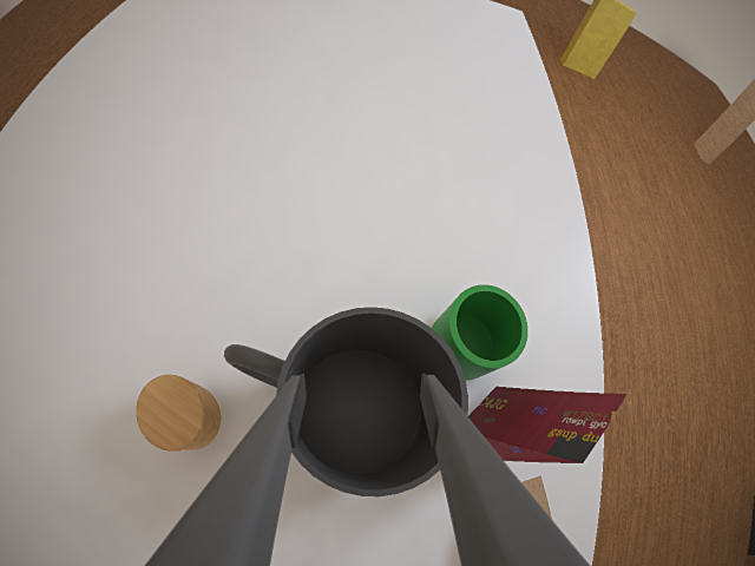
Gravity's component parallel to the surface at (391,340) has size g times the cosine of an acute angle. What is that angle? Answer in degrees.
0
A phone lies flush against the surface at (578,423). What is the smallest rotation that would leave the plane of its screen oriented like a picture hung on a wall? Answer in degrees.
16
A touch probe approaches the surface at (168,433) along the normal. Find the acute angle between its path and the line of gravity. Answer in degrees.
0
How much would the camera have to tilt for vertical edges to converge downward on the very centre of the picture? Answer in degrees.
25
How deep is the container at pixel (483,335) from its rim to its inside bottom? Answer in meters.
0.04
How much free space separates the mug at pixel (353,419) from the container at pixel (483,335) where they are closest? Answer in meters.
0.02
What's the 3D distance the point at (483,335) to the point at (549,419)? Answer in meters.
0.09
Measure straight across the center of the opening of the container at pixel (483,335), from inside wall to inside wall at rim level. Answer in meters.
0.04
